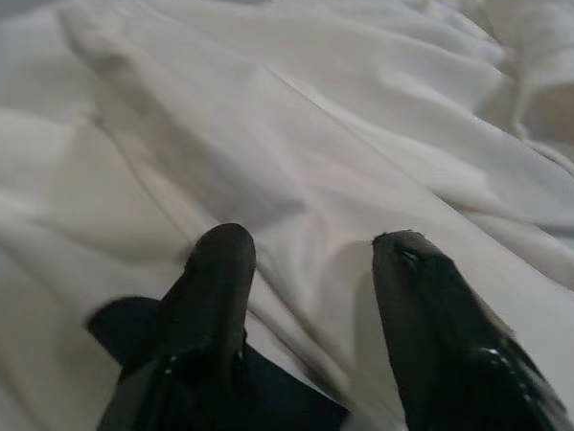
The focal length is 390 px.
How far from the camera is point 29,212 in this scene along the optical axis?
0.393 feet

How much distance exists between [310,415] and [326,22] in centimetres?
15.2

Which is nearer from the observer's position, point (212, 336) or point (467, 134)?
point (212, 336)

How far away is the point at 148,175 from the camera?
125mm

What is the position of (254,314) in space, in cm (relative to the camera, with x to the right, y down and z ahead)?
(-0.9, 2.7, 10.5)

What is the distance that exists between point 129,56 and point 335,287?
0.342 ft

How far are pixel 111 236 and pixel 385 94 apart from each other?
0.112 metres

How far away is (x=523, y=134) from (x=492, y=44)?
0.056 metres

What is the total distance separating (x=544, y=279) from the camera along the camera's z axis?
0.114m

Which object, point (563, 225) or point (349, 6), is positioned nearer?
point (563, 225)

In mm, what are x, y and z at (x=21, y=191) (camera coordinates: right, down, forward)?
(-87, -8, 124)

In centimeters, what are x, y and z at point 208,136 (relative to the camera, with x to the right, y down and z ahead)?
(-2.4, -2.4, 11.7)

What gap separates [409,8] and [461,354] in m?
0.185

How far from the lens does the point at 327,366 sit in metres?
0.096

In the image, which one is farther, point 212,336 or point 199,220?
point 199,220

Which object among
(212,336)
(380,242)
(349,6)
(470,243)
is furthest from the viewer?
(349,6)

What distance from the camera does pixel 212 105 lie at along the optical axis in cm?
12.1

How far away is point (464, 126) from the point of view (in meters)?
0.145

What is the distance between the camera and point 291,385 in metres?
0.092

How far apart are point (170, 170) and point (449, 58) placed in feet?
0.410

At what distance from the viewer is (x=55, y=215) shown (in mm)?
120

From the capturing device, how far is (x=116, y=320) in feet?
0.285

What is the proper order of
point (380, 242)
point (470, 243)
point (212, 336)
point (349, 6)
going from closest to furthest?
point (212, 336) < point (380, 242) < point (470, 243) < point (349, 6)
